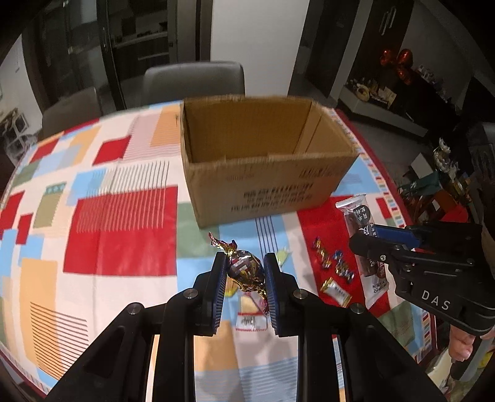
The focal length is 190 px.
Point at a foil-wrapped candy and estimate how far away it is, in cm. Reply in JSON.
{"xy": [244, 270], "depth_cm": 11.4}
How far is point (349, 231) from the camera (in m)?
0.150
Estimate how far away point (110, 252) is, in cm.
26.5
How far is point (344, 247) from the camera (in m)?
0.315
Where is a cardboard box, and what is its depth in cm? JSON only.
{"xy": [275, 138], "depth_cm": 35.8}
